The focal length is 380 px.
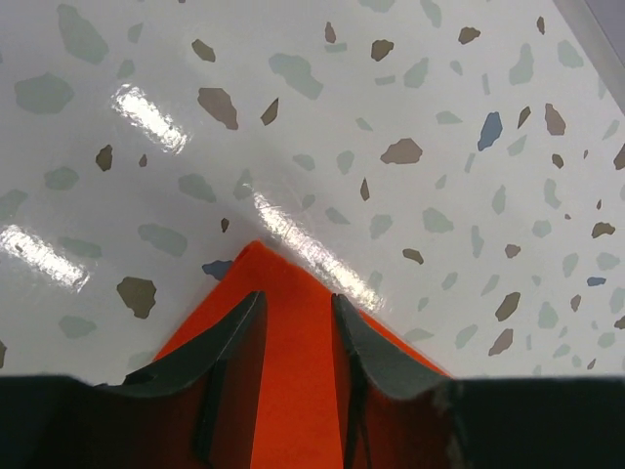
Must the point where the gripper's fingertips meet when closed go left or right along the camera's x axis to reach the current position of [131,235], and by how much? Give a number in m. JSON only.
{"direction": "left", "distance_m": 0.071}

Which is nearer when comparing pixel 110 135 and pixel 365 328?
pixel 365 328

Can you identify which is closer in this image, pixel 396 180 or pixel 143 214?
pixel 143 214

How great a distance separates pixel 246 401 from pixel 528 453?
0.278 ft

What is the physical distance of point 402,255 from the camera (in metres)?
0.199

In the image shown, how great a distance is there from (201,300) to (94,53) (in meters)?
0.109

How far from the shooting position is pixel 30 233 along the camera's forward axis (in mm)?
149

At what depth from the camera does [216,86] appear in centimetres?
15.9

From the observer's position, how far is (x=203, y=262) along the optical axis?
0.171 meters

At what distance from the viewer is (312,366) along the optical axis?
0.624ft

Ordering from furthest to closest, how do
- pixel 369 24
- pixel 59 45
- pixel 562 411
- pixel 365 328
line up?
pixel 369 24
pixel 59 45
pixel 365 328
pixel 562 411

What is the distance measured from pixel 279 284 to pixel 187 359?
9.7 cm

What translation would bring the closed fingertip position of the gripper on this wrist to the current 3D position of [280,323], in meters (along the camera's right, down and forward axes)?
(-0.010, 0.017, 0.034)

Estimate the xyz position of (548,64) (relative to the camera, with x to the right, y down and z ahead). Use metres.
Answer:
(0.125, -0.094, 0.205)

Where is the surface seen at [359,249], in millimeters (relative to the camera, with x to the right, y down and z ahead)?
(21, 6, 192)

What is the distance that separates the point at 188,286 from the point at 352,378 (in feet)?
0.380

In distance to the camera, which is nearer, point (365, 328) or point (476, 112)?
point (365, 328)

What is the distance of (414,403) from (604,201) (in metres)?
0.259

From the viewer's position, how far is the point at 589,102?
217 millimetres

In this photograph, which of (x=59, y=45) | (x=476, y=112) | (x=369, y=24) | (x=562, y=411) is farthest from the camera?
(x=476, y=112)

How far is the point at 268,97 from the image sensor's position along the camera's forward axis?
166 millimetres

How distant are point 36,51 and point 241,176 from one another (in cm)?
8.7

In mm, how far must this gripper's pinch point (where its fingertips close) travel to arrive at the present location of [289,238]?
40

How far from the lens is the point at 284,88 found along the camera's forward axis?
168 mm

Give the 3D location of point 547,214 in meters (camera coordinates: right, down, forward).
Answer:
(0.135, -0.014, 0.223)

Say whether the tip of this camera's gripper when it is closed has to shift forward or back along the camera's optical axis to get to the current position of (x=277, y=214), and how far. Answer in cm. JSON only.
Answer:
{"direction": "forward", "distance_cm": 2.8}

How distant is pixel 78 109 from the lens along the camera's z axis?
0.481 feet
